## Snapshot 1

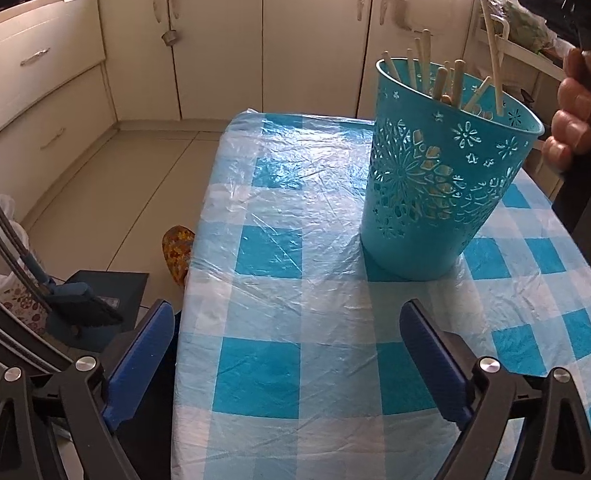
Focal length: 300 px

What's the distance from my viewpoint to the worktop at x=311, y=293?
23.3 centimetres
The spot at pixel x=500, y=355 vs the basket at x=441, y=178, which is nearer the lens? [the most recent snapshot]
the basket at x=441, y=178
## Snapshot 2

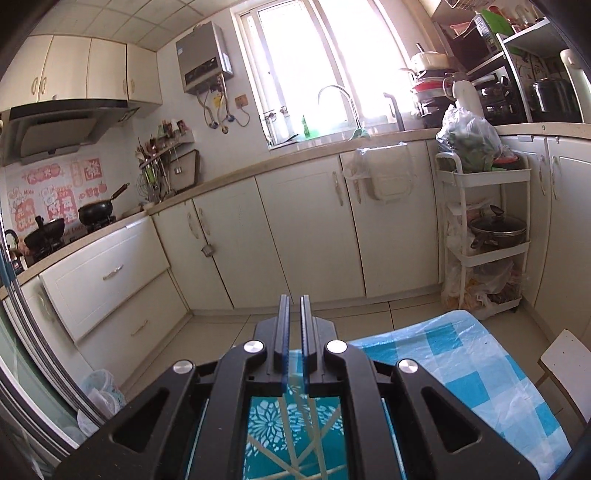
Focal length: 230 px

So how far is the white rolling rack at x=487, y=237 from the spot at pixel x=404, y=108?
105.4 centimetres
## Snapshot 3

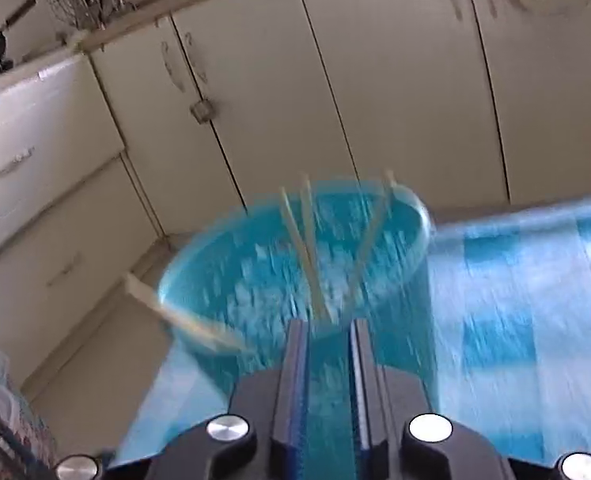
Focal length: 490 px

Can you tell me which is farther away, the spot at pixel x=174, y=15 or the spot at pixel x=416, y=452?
the spot at pixel x=174, y=15
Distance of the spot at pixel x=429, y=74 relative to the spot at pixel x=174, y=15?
67.4 centimetres
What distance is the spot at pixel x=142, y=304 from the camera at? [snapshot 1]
66.6 centimetres
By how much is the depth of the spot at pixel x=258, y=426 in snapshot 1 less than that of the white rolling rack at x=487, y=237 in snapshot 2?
43.1 centimetres
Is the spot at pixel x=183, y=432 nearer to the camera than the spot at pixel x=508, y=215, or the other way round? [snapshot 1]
the spot at pixel x=183, y=432
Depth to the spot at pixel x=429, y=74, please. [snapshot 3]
100.6 centimetres
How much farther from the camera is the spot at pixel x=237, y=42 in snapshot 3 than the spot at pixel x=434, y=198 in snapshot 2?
33.3 centimetres
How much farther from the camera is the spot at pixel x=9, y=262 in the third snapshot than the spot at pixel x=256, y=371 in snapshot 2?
104.1 centimetres
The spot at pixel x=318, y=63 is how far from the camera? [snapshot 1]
92.7 centimetres
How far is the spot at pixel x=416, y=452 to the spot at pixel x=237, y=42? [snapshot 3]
120.0 centimetres
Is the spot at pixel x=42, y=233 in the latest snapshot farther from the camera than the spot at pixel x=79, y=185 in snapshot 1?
yes
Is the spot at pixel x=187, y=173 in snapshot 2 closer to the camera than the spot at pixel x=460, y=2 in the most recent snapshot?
no
